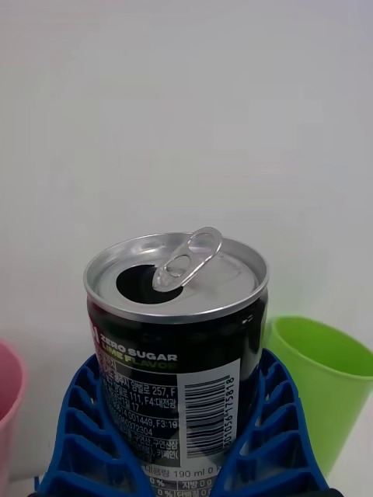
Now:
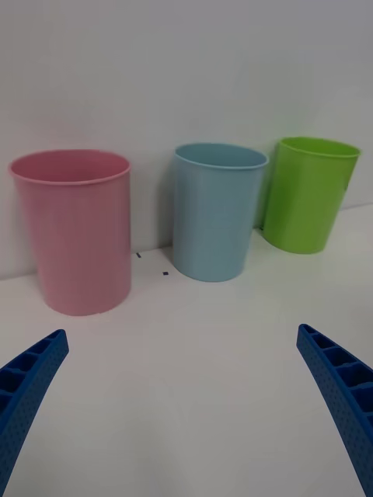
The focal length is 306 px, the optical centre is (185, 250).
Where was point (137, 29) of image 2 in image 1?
[93, 174]
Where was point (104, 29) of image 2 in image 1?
[40, 168]
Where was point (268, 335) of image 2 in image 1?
out of view
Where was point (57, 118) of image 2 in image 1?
out of view
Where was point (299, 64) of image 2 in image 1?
[302, 236]
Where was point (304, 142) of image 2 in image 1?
[300, 324]
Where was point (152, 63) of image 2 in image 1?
[108, 217]
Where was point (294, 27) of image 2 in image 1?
[300, 198]
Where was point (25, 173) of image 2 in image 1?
out of view
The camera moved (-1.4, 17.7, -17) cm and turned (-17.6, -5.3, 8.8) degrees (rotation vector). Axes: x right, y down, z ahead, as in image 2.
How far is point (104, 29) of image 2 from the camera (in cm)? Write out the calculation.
Same point in image 1: (40, 168)
Lens distortion: small
Without the rotation = (40, 168) rotated by (17.6, 5.3, -8.8) degrees = (38, 86)
Disparity in x = 38 − 104 = -66 px
Pixels from centre = 38 − 185 = -147 px
Depth = (focal length × move right − pixels from centre × move ahead) ÷ disparity = (306 × (-1.4) − (-147) × (-17)) ÷ (-66) = (-428.4 − 2499) ÷ (-66) = -2927.4 ÷ (-66) = 44.4 cm
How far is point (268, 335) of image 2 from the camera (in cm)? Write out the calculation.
Same point in image 1: out of view, so can't triangulate
Estimated depth ≈ 46.9 cm
